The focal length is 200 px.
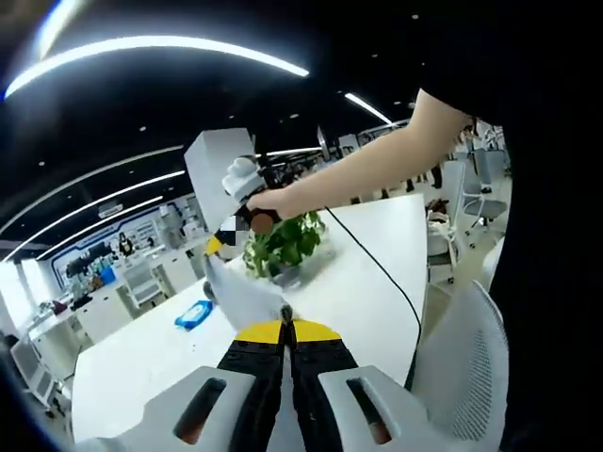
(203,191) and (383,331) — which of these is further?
(203,191)

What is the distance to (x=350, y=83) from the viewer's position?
3.05m

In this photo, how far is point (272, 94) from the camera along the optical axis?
2953mm

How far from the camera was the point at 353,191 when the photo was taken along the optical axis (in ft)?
0.93

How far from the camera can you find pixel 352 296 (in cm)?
56.4

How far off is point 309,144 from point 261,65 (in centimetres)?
353.1

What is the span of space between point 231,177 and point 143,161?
15.385 ft

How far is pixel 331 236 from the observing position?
1165 millimetres

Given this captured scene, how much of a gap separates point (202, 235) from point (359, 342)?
361.7cm

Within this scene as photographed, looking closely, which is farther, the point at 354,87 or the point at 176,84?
the point at 354,87

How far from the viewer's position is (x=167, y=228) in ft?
10.44

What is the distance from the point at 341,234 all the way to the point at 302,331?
1.10m

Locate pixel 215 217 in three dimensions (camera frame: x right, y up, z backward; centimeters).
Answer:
(-155.6, 22.5, -373.4)

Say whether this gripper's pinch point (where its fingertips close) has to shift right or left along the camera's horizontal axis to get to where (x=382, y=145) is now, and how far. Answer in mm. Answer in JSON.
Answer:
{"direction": "right", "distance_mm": 129}

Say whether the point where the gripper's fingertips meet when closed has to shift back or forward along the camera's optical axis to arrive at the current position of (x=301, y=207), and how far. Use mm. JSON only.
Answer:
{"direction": "forward", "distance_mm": 200}

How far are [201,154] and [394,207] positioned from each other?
3522 mm

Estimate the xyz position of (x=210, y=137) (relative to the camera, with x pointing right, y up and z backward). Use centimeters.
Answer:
(-157.9, 174.9, -325.4)

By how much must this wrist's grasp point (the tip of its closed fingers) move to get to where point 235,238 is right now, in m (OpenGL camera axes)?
(-0.108, 0.033, -0.239)

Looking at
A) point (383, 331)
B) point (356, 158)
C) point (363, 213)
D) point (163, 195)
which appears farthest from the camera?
point (163, 195)

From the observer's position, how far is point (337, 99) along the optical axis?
144.12 inches

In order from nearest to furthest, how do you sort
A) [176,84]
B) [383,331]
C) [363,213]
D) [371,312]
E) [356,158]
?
[356,158]
[383,331]
[371,312]
[363,213]
[176,84]

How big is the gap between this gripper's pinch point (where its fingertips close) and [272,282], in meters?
0.71

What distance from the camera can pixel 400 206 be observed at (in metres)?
1.27

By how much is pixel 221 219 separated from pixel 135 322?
2995mm

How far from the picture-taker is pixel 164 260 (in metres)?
2.41

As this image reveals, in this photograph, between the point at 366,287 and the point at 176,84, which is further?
the point at 176,84

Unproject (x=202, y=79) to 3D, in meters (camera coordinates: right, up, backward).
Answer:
(-1.238, 2.019, -1.904)
